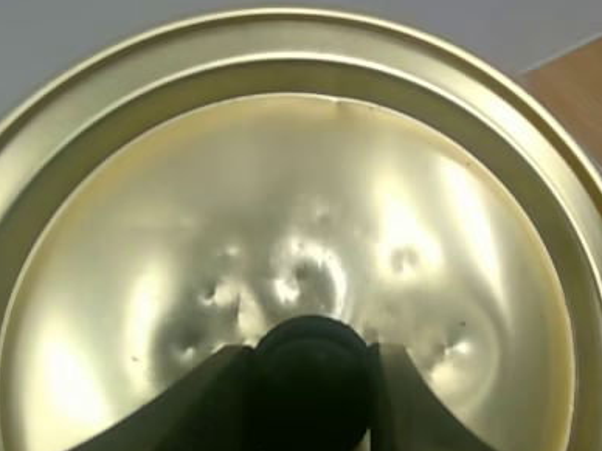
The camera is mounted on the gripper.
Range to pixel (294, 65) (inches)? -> 5.9 in.
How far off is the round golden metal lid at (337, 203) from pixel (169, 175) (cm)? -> 4.1 cm.
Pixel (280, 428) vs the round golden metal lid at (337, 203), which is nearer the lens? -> Pixel (280, 428).
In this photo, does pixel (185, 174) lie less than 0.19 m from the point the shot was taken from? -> Yes.
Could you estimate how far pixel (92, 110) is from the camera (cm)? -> 14.8 cm.
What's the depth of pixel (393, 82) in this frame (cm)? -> 15.0 cm.
